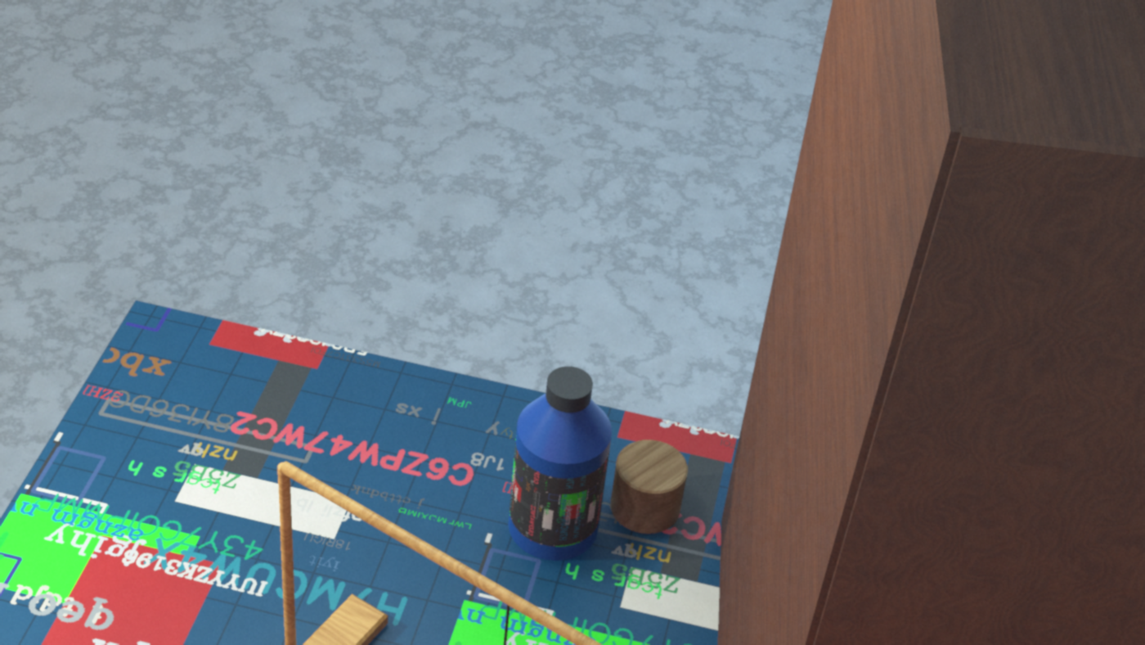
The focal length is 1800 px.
Could you work out the distance between the bottle at (559, 468) and the cylinder at (648, 486)?
1: 0.17 m
2: 0.09 m
Answer: 2
How far away from the viewer does point (357, 309) sit?
1: 4.89 m
2: 2.68 m
Answer: 2
What's the distance from my viewpoint to the cylinder at (648, 486)?
1: 0.30 m
2: 0.48 m
3: 0.78 m
4: 1.24 m
Answer: 4
the depth at point (989, 182)?
1: 0.43 m
2: 0.62 m
Answer: 2
Is the bottle at (559, 468) more remote from the camera than point (307, 53)?
1: Yes
2: No
Answer: 2
How much distance separates the camera from point (552, 472)?
1: 1.19 m
2: 1.67 m
Answer: 1
